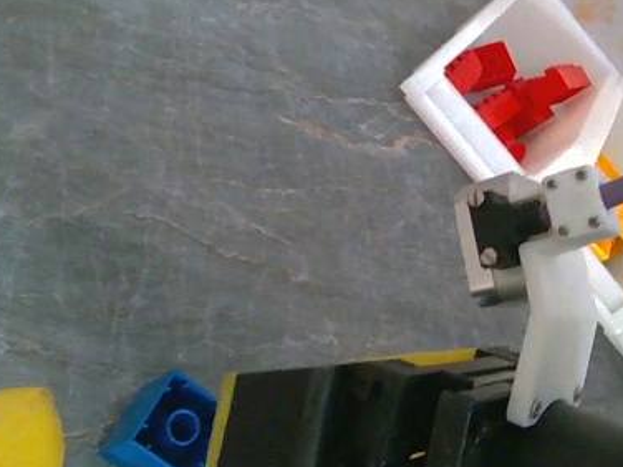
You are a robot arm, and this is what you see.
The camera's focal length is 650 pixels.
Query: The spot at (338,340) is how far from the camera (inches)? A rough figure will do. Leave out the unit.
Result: 14
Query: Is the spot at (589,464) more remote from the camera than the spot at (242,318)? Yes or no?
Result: No.
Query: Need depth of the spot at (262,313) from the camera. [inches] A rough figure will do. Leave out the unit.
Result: 14
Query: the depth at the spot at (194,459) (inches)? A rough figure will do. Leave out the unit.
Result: 10
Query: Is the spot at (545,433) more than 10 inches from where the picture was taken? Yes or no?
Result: No.
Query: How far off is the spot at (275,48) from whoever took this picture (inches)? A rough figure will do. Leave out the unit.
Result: 17
